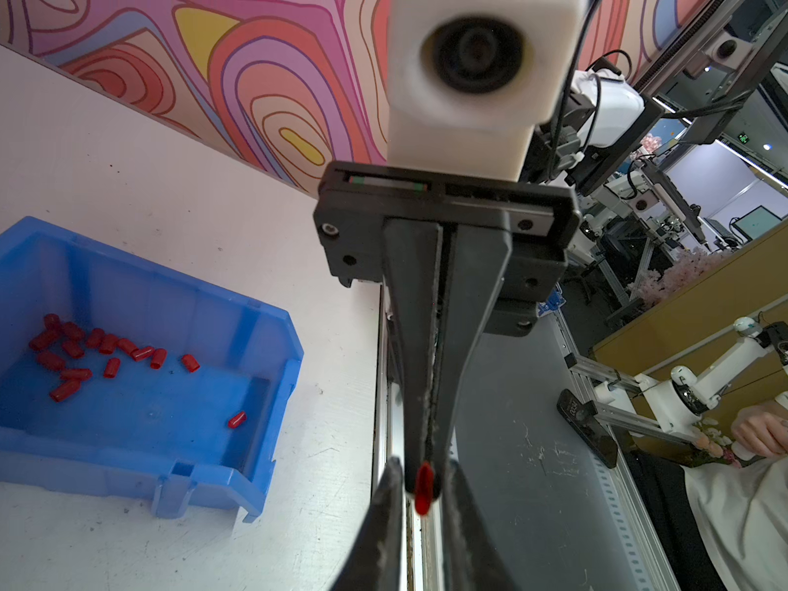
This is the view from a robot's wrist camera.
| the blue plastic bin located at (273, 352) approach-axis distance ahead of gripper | 23.1 cm. |
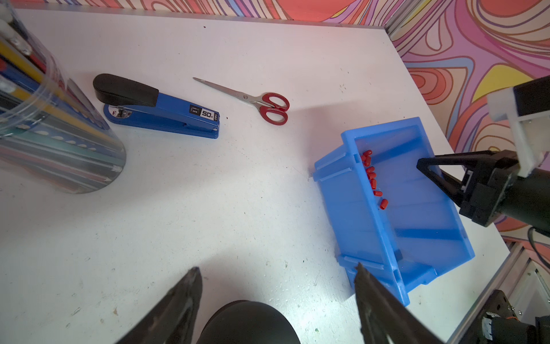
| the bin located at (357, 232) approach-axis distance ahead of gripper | 14.6 cm. |
